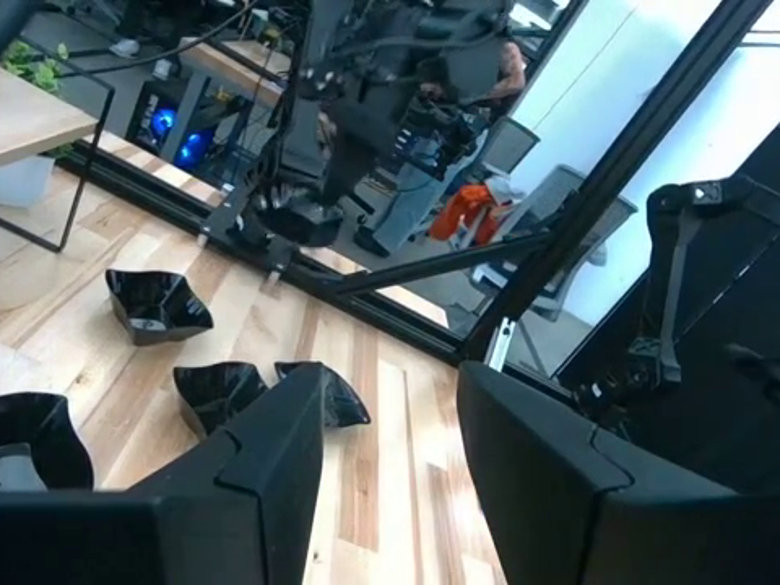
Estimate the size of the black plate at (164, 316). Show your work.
Actual span ≈ 8.3 cm
Edges: (113, 310), (197, 297)
Span in the image = √((197 − 113)² + (310 − 297)²) = 85 px
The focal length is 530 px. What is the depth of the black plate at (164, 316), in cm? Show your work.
Depth = focal length × actual span ÷ span in the image = 530 × 8.3 ÷ 85 = 51.8 cm
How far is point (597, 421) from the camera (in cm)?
81.5
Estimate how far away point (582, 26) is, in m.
3.42
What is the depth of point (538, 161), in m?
3.68
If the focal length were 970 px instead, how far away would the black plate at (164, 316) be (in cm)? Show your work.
Depth = focal length × actual span ÷ span in the image = 970 × 8.3 ÷ 85 = 94.7 cm
